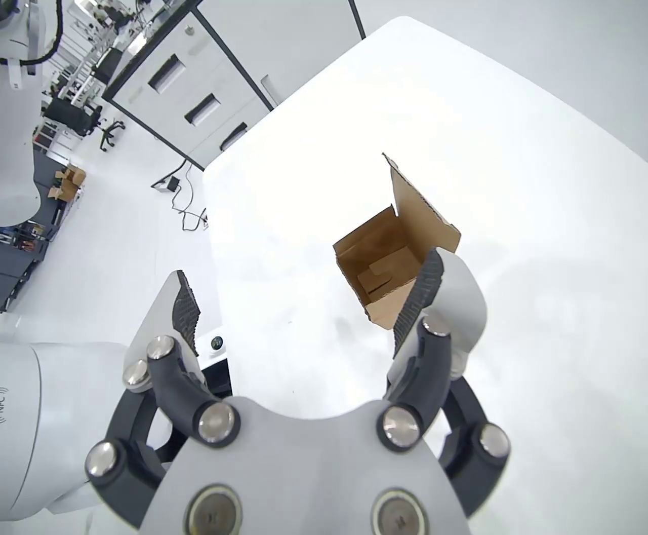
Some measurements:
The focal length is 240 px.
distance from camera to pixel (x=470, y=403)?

0.078 m

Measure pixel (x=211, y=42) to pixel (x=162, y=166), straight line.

1.868 m

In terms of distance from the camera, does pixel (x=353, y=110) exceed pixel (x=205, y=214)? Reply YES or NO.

NO

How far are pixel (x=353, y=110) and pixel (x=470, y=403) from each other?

0.495 m

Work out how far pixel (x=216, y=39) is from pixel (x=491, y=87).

0.676 m

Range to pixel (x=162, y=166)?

2.122 m

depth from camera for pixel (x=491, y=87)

0.330 m

